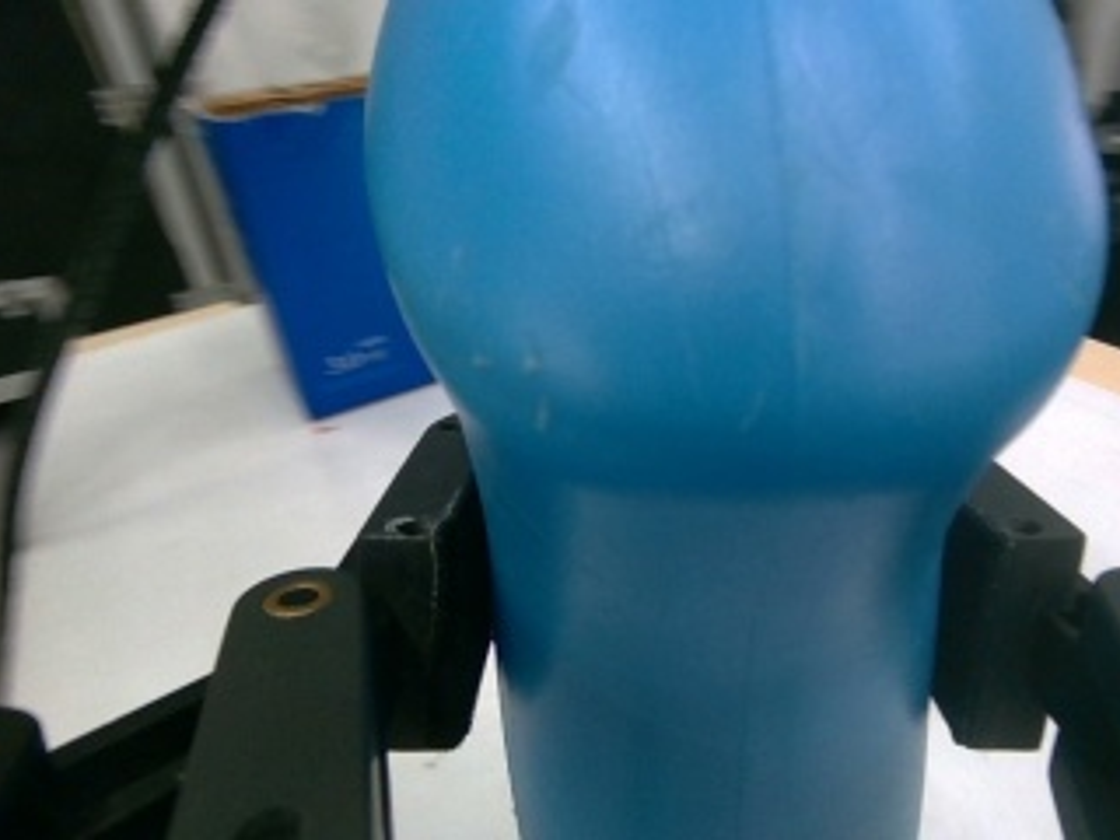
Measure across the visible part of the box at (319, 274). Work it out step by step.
Physical span ≈ 16.7 cm
Edge pixels: (277, 88), (349, 405)
Span in pixels = √((349 - 277)² + (405 - 88)²) = 325 px
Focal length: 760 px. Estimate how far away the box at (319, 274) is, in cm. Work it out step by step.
Distance from the camera = focal length · physical span / span in pixels = 760 · 16.7 / 325 = 39.1 cm
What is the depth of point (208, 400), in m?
0.461
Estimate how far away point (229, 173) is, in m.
0.364
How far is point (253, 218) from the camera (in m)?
0.371
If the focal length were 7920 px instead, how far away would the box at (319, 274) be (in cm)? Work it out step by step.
Distance from the camera = focal length · physical span / span in pixels = 7920 · 16.7 / 325 = 407.0 cm
